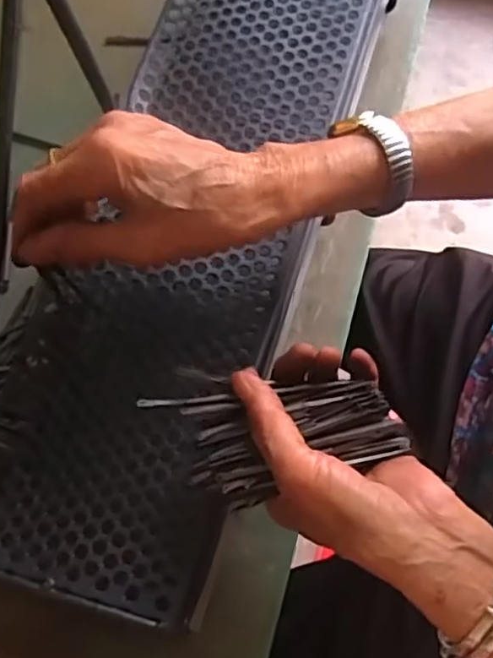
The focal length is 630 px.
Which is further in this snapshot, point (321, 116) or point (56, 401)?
point (321, 116)

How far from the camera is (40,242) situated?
0.332 m

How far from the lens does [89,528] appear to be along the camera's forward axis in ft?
1.173

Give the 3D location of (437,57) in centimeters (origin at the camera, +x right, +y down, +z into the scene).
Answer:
(40.7, -56.9, 133.7)

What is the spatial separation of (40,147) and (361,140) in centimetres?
32.3

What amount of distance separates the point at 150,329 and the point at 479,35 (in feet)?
4.137

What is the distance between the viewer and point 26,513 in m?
0.368

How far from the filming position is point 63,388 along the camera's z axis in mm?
386

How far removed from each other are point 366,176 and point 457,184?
0.072 metres

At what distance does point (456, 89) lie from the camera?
1.332 metres

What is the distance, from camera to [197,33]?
46.2 centimetres

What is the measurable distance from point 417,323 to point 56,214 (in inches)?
13.56

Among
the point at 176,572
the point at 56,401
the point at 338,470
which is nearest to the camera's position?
the point at 338,470

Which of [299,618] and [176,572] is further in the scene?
[299,618]

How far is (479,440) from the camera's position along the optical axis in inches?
18.85

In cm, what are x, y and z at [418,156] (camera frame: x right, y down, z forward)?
(9.6, -9.4, 34.8)

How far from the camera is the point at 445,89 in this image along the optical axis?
1.332m

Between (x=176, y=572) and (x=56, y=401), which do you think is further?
(x=56, y=401)

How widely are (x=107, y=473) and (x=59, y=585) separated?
0.212ft

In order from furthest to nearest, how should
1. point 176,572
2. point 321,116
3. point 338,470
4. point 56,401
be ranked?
point 321,116, point 56,401, point 176,572, point 338,470

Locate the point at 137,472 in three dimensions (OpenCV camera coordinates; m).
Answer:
(-0.062, 0.084, 0.368)

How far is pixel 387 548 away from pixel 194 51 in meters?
0.360

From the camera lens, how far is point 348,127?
1.164 ft
